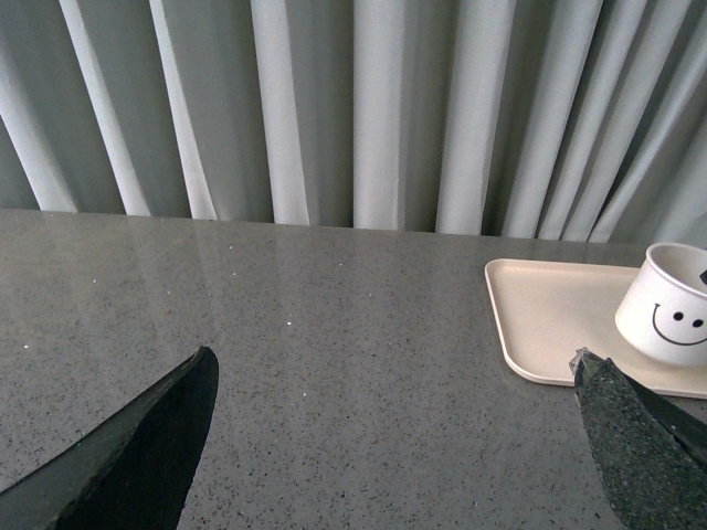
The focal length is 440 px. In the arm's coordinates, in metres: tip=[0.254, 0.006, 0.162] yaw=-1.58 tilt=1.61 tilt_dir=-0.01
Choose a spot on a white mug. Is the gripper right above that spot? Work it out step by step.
White mug: pixel (661, 314)
Where the gripper would land: below the image
Gap right in the image ≈ 0.275 m
Gap up in the image ≈ 0.253 m
Image right, in the arm's axes = (cos(yaw), sin(yaw)) = (cos(-1.58), sin(-1.58)) = (-0.009, -1.000)
Image up, in the arm's axes = (-sin(yaw), cos(yaw)) = (1.000, -0.009)
Move = gap right × image right + gap up × image up = 0.275 × (-0.009, -1.000) + 0.253 × (1.000, -0.009) = (0.251, -0.277) m
New position = tip + move = (0.254, 0.006) + (0.251, -0.277) = (0.505, -0.271) m
Length of the move = √(0.251² + (-0.277)²) = 0.374 m
Lined up (within 0.02 m)? 0.374 ≥ 0.02, so no
